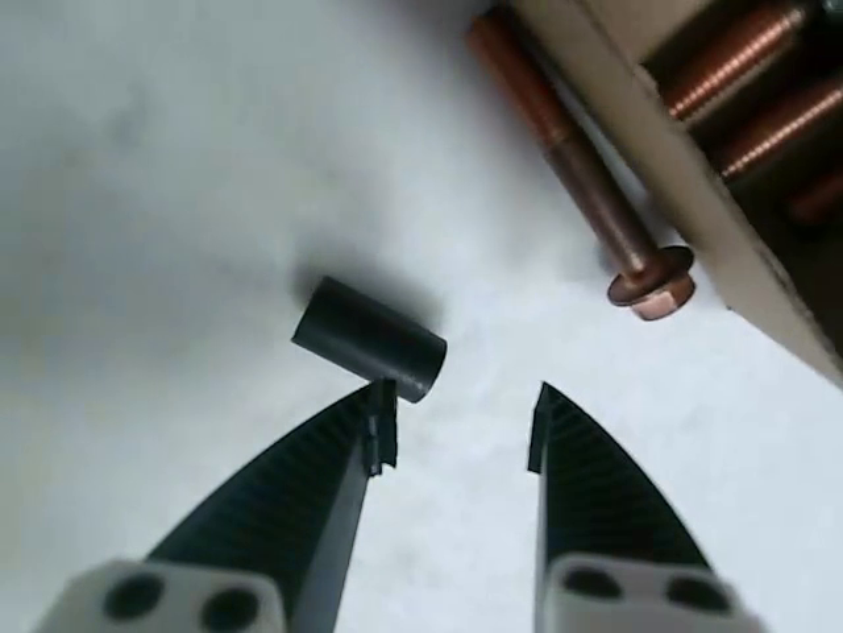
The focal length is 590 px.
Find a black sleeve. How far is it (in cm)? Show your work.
Position in the image: (369, 339)
Edges: (307, 307), (439, 374)
Span in pixels = √((439 − 307)² + (374 − 307)²) = 148 px
Real span ≈ 3.3 cm
Distance from the camera = focal length × real span ÷ span in pixels = 590 × 3.3 ÷ 148 = 13.2 cm
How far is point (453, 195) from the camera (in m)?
0.136
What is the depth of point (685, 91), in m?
0.123
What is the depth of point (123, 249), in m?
0.141
